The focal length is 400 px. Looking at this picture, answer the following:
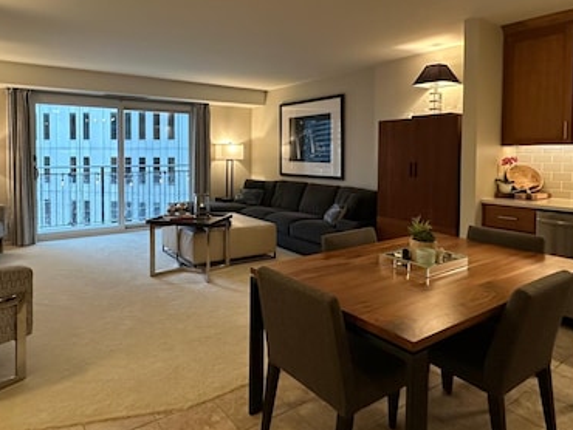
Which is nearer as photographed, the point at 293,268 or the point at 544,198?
the point at 293,268

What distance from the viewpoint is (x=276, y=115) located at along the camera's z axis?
22.6 ft

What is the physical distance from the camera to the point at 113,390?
2.28m

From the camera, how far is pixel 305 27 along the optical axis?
3.50 metres

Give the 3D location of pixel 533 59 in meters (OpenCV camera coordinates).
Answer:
(2.07, -1.34, 3.41)

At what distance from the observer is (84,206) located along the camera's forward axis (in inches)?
245

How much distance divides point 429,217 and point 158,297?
8.68 feet

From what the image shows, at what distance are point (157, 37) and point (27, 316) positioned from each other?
110 inches

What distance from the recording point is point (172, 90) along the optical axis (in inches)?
235

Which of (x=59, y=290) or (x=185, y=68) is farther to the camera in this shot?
(x=185, y=68)

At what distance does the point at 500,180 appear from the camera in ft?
12.3

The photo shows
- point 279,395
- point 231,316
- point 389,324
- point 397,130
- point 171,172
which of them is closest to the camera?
point 389,324

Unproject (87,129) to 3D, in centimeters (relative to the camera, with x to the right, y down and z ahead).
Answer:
(-318, -138, 600)

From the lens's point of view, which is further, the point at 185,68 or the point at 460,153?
the point at 185,68

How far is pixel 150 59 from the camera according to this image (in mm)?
4609

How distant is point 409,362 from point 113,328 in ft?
7.87

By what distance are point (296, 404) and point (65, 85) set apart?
194 inches

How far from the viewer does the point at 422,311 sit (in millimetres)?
1515

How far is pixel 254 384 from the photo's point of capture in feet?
6.89

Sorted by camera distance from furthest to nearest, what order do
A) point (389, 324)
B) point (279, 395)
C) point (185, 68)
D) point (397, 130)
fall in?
point (185, 68) > point (397, 130) > point (279, 395) > point (389, 324)

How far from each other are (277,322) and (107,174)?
552 cm

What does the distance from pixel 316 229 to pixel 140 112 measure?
3.66 metres

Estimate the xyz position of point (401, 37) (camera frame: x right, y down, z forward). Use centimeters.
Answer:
(112, -177, 385)
